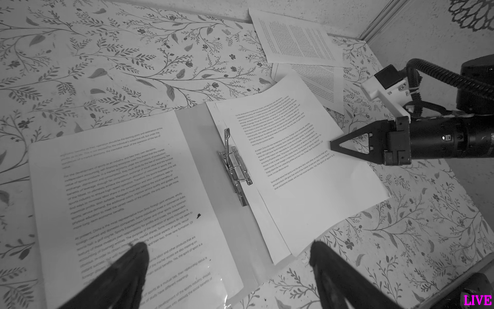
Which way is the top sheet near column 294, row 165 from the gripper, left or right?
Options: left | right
right
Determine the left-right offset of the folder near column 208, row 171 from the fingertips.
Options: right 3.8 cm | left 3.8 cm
left 3.8 cm
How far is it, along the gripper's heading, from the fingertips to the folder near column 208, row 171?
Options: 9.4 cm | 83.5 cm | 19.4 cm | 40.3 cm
19.4 cm
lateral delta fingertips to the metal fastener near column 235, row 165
right 0.8 cm
